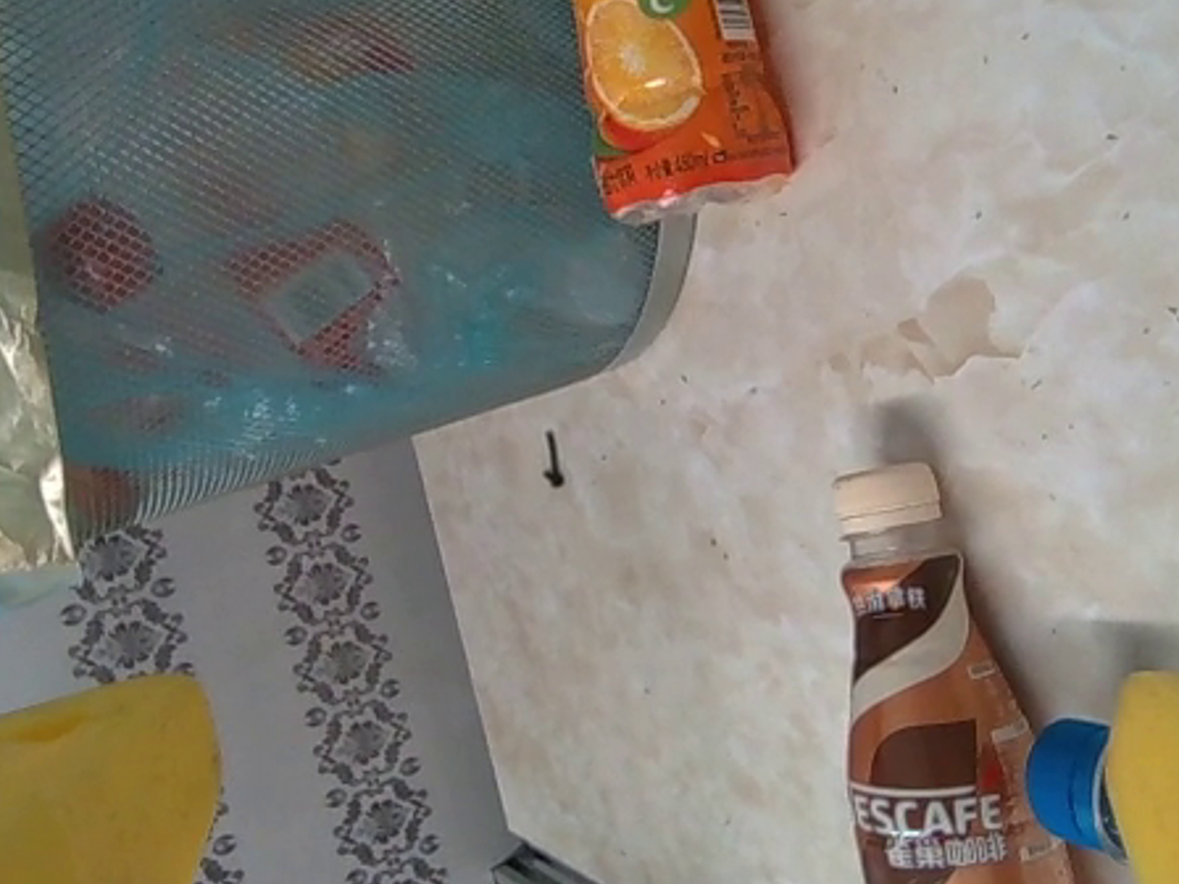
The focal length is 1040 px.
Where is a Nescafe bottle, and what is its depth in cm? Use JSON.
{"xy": [967, 877], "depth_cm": 27.8}
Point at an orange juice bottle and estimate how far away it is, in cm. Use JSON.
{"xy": [688, 114], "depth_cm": 32.3}
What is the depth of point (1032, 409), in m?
0.292
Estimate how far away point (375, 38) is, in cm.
34.1
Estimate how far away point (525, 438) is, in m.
0.580
